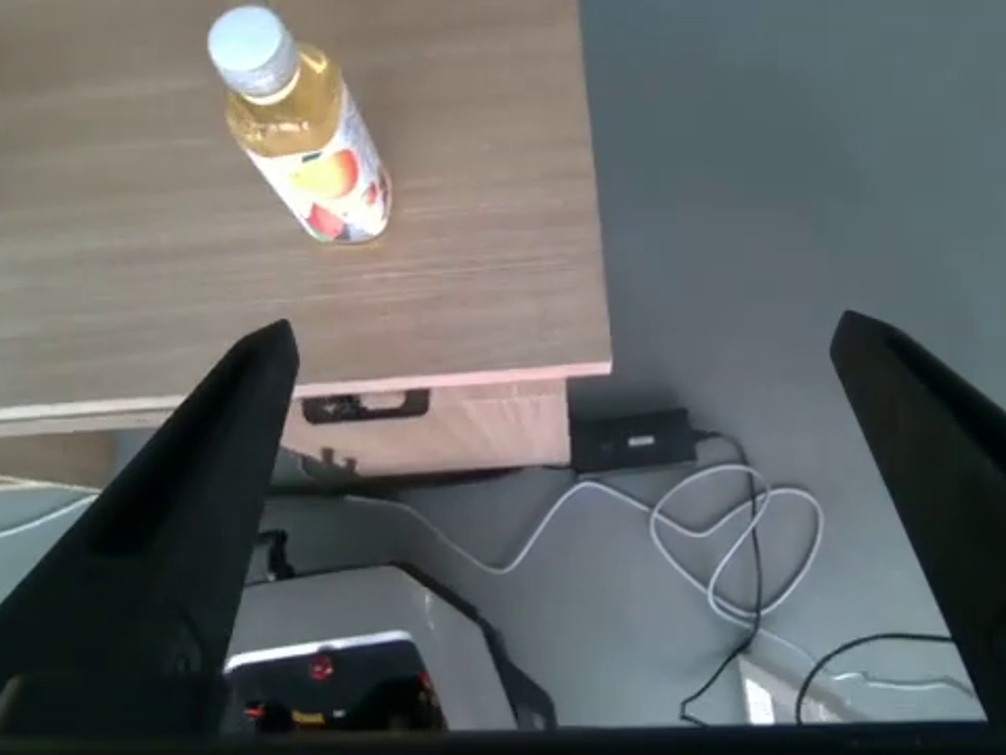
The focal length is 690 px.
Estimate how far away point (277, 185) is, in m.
0.404
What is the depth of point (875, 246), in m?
1.222
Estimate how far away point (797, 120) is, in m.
1.297
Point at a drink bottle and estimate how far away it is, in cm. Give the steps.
Pixel: (304, 128)
Opposite edges: (245, 152), (352, 98)
Size in the image = √((352 - 245)² + (152 - 98)²) = 120 px
Physical size ≈ 6.5 cm
Depth = focal length · physical size / size in the image = 690 · 6.5 / 120 = 37.4 cm
